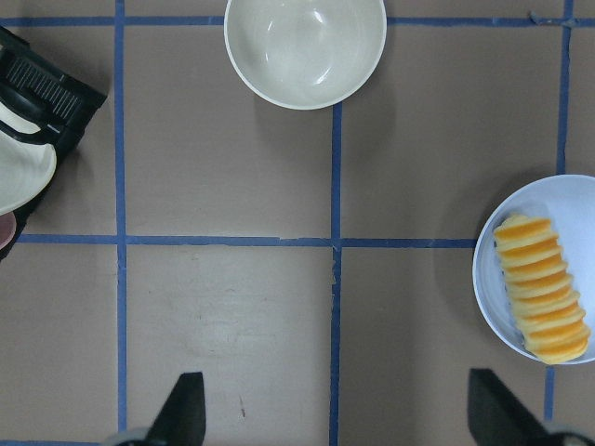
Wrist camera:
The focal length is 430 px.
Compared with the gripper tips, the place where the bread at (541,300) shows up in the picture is higher.
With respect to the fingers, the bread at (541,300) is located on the right.
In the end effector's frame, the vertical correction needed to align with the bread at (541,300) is 49 mm down.
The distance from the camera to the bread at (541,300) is 432 mm.
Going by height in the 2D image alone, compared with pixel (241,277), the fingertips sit lower.
